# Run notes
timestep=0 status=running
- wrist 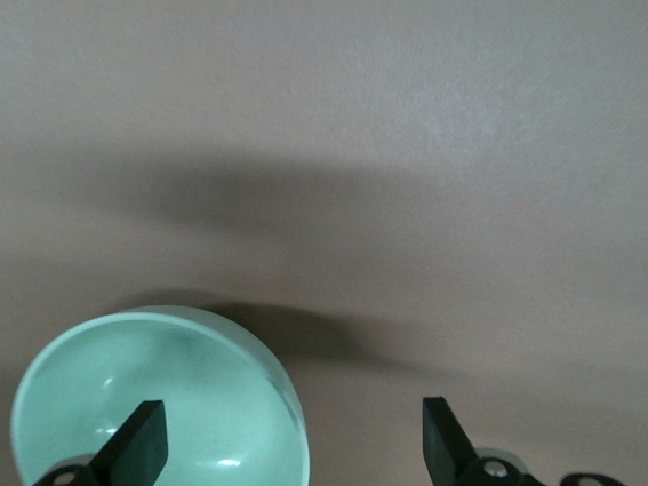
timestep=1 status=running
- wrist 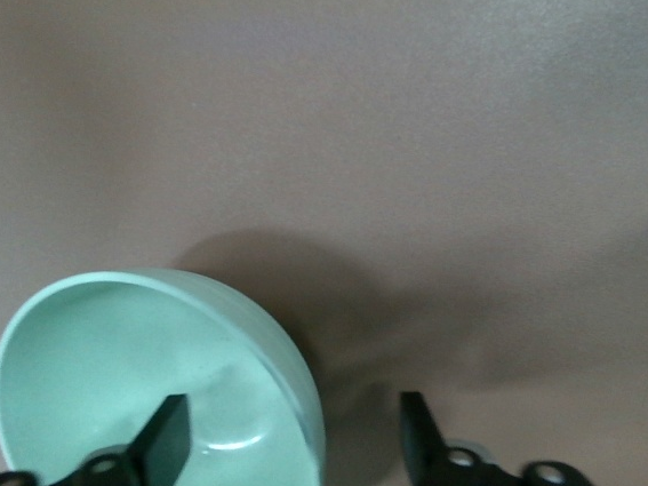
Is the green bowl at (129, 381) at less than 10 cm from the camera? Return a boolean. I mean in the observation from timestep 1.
False
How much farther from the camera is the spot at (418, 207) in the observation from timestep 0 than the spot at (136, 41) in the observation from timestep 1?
2.8 cm
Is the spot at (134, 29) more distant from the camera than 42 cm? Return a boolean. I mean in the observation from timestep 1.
False
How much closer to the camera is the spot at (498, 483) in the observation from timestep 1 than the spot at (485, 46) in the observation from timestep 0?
9.1 cm
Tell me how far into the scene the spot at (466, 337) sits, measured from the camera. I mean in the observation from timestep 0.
Approximately 22.7 cm
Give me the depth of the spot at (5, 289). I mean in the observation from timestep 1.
Approximately 23.4 cm
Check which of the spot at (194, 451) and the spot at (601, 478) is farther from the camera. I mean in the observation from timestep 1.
The spot at (194, 451)
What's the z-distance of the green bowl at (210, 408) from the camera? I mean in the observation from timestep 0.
Approximately 24.2 cm
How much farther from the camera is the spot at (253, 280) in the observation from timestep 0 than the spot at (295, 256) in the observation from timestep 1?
4.2 cm
